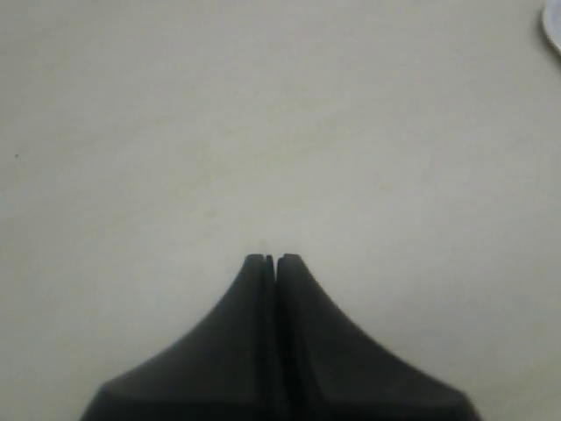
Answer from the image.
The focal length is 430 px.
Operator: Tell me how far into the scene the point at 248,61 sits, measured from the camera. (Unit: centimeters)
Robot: 38.9 centimeters
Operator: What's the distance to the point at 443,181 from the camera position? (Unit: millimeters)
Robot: 347 millimeters
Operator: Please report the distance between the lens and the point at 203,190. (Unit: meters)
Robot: 0.365 meters
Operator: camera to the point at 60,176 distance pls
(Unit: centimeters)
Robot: 38.0 centimeters
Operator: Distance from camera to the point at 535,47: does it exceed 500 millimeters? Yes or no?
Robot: no
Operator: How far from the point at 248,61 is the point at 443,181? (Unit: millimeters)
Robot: 197 millimeters
